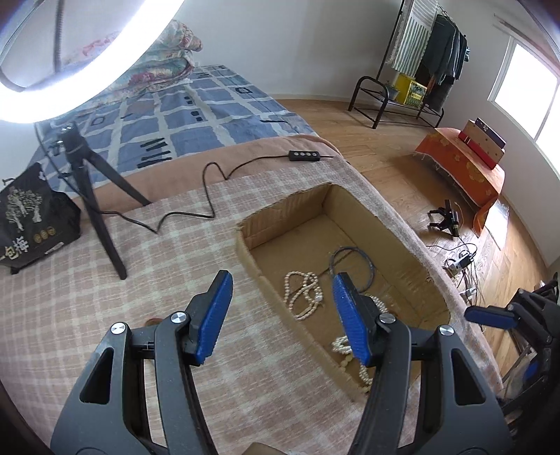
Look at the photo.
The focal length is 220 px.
> Which one is deeper in the image, the spot at pixel 357,235 or the spot at pixel 109,246?
The spot at pixel 357,235
> How far does the spot at pixel 155,104 lie from the point of view of this shot, in cm?
58.4 centimeters
> Which has more distance from the camera: the spot at pixel 309,146 or the spot at pixel 316,331?
The spot at pixel 309,146
> I'd like the distance from the camera to the spot at pixel 432,159. [cm]
125.9 centimeters
